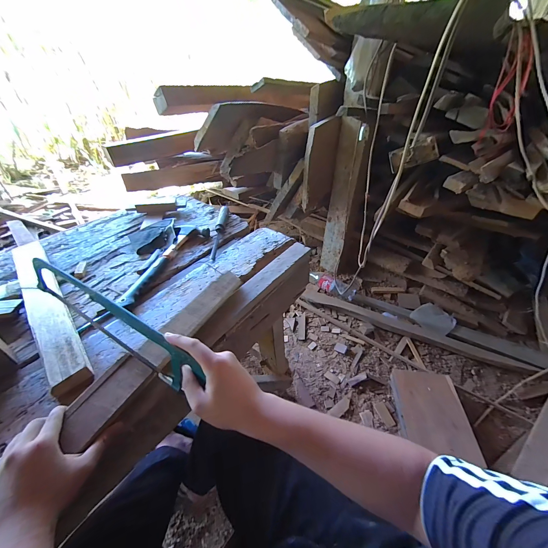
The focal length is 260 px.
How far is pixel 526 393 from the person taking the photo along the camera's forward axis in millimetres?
1129

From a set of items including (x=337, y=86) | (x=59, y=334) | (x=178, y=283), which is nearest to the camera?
(x=59, y=334)

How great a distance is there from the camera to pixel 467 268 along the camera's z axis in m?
1.220

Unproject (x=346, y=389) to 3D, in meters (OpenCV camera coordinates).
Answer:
(0.316, 0.505, 1.128)

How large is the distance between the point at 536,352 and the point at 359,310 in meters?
0.820

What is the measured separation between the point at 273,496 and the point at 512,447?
3.552ft

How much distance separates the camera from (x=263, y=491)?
415 mm

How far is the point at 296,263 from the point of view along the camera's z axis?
0.668 m

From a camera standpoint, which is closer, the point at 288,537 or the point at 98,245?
the point at 288,537

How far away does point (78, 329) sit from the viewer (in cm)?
51.5

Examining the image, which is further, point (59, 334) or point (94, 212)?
point (94, 212)

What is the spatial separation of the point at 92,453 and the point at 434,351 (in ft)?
4.584

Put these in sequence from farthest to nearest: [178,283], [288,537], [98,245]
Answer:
[98,245] > [178,283] > [288,537]

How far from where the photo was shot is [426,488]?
0.948ft

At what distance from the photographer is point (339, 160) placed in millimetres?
1266

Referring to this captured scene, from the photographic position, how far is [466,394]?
1.112 metres

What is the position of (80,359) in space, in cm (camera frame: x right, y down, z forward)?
(-32.7, 14.5, 43.6)

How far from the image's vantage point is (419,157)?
641 mm

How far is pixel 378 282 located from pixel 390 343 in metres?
0.413

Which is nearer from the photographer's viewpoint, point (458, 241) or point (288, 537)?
point (288, 537)

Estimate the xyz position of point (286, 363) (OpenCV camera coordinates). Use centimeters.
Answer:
(4.9, 34.2, 98.1)

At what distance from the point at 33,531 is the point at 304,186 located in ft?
4.196

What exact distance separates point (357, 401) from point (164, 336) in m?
1.003
